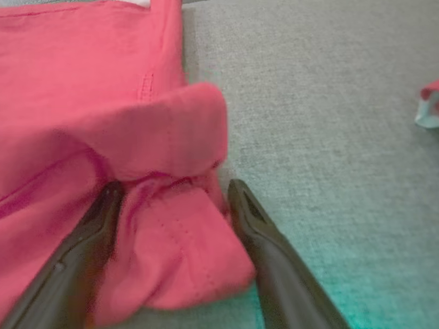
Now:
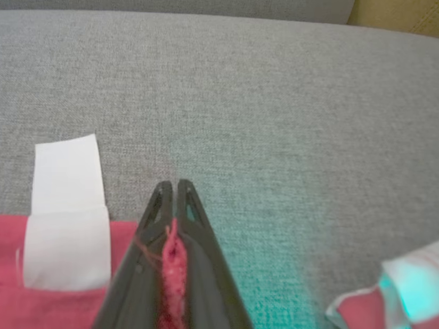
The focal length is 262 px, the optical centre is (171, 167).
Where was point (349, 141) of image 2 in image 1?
[400, 29]
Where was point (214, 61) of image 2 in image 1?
[270, 6]
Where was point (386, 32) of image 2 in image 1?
out of view
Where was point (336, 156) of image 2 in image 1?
[391, 37]
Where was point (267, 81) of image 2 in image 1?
[317, 8]
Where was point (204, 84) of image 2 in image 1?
[267, 17]
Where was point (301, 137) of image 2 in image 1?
[357, 31]
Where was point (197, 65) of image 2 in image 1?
[257, 10]
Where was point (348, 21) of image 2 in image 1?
out of view
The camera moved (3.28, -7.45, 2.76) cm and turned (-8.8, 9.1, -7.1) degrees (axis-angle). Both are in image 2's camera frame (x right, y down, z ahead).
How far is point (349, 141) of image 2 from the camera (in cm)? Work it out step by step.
Same point in image 1: (400, 29)
Lens distortion: too large to triangulate
Depth ≈ 12.4 cm
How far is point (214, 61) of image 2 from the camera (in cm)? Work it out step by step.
Same point in image 1: (270, 6)
Lens distortion: small
Corrected for the turn = (270, 6) rotated by (8.8, -9.1, 7.1) degrees = (255, -32)
Shift in y = -32 - 61 = -93 px
Pixels from centre = -32 - 167 = -199 px
Depth = (focal length × move down - pixels from centre × move ahead) / shift = (262 × (-7.45) - (-199) × 2.76) / (-93) = (-1951.9 - (-549.24)) / (-93) = -1402.66 / (-93) = 15.1 cm
